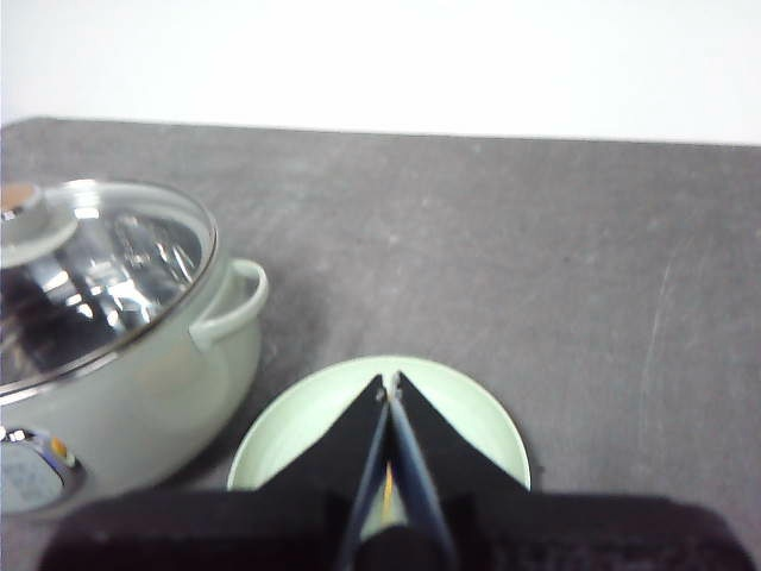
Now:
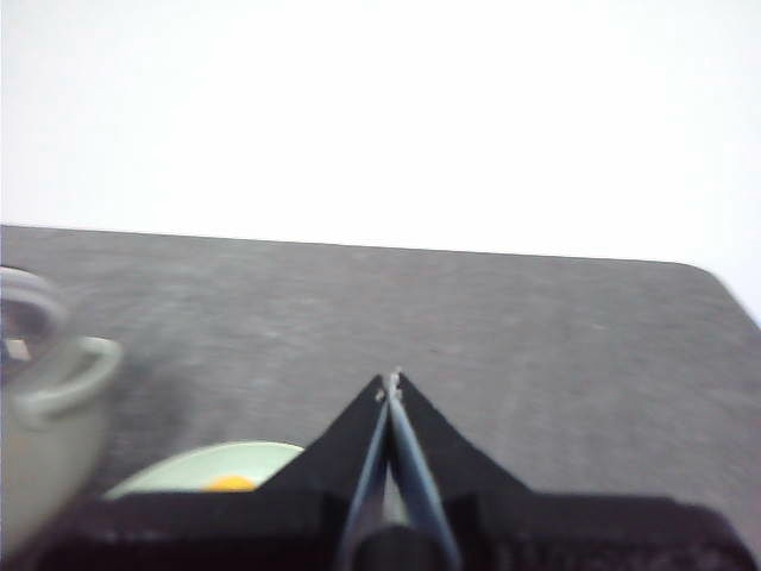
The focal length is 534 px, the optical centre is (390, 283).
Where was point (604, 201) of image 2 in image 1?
out of view
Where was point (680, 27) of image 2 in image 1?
out of view
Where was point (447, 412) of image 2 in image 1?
[585, 328]
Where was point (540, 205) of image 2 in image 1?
[693, 83]
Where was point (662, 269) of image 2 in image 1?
out of view
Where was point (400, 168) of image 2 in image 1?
[526, 44]
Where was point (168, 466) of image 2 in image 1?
[318, 377]
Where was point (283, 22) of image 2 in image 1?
out of view
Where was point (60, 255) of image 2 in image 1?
[180, 152]
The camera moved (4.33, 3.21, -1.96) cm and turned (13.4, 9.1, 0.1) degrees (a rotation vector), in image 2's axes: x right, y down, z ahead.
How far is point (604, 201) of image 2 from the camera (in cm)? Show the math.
Match in image 1: out of view, so can't triangulate
Estimated depth ≈ 75.1 cm
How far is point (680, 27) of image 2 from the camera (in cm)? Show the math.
Match in image 1: out of view, so can't triangulate
Estimated depth ≈ 63.9 cm
